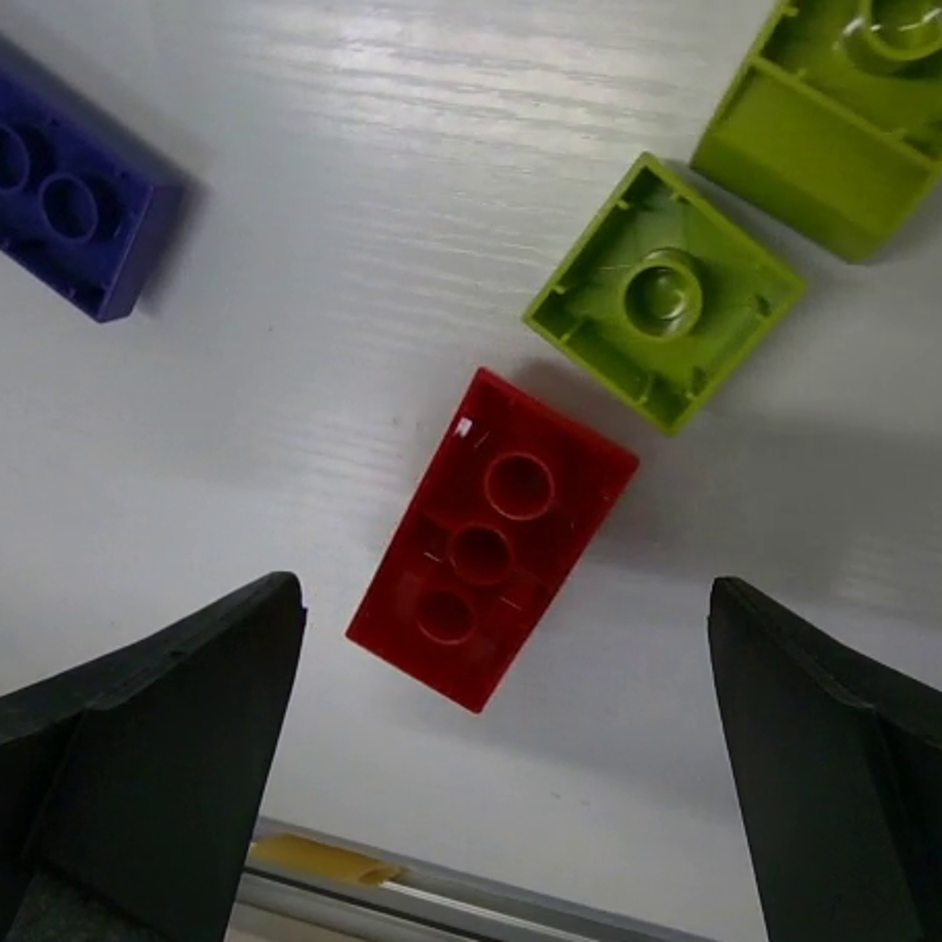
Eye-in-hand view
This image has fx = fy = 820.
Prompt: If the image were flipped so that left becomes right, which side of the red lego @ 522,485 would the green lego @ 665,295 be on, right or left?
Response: left

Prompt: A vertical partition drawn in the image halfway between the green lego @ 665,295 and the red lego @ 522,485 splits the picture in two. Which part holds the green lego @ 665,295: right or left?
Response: right

